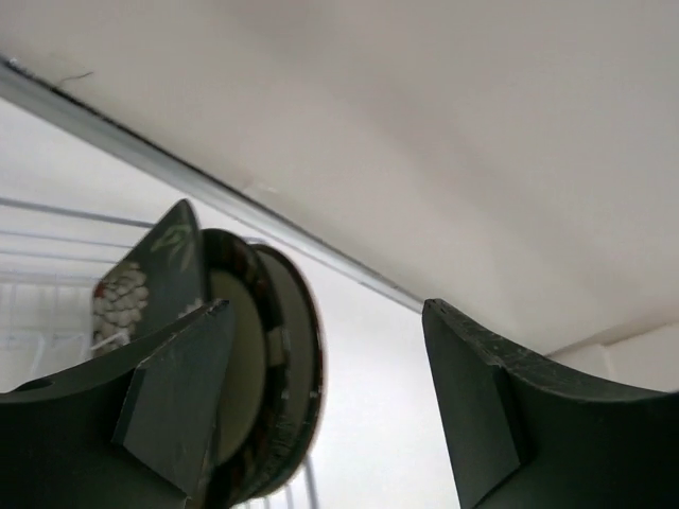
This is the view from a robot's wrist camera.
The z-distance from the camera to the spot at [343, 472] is 51.2 cm.
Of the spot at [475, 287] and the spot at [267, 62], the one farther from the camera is the spot at [475, 287].
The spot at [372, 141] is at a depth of 52.0 cm.
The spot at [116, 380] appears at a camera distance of 7.7 cm.
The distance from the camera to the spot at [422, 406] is 65.8 cm.
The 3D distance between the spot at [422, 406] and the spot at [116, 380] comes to 64.1 cm.
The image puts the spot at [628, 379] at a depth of 83.3 cm.
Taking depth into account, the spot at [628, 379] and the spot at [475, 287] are 38.8 cm apart.
